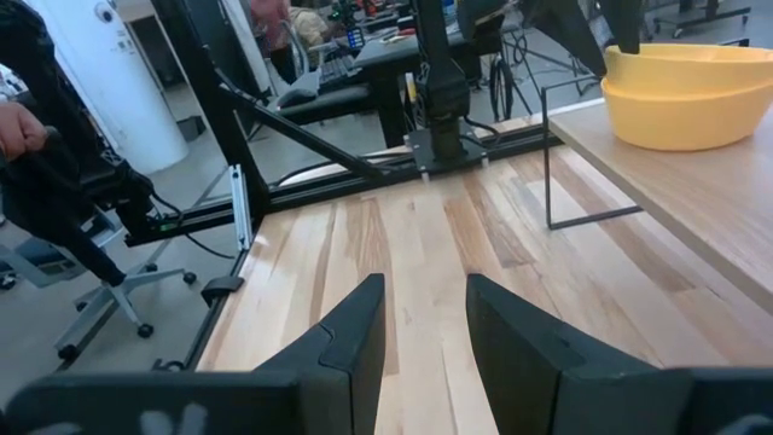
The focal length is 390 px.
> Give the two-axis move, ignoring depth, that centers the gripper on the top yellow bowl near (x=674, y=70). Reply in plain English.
The offset is 0.190 m right and 0.058 m up.
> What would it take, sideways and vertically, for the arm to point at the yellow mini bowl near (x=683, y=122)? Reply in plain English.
Translate 0.205 m right and 0.023 m up.
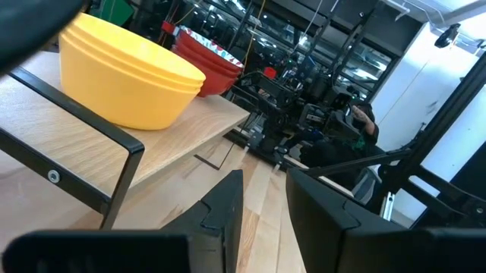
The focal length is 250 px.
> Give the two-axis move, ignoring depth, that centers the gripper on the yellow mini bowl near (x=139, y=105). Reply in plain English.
The offset is 0.089 m left and 0.017 m up.
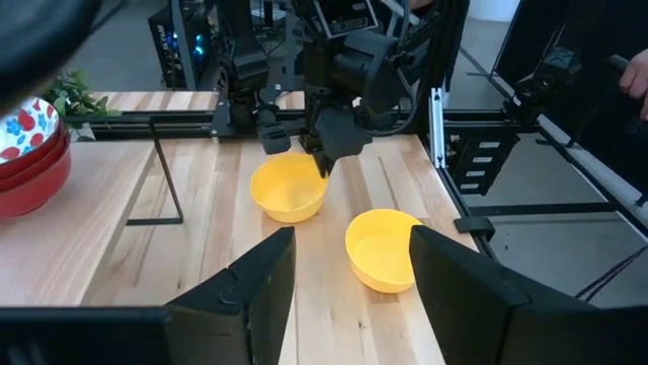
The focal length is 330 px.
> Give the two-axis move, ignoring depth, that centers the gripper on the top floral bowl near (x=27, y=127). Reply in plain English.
The offset is 0.294 m left and 0.002 m up.
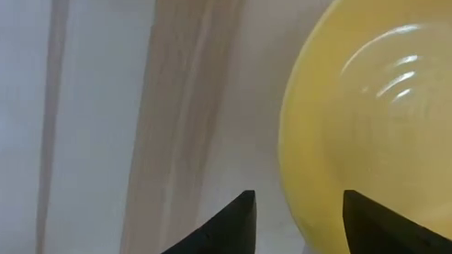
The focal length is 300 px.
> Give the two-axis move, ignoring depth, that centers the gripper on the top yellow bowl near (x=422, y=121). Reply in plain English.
The offset is 0.054 m right and 0.022 m up.
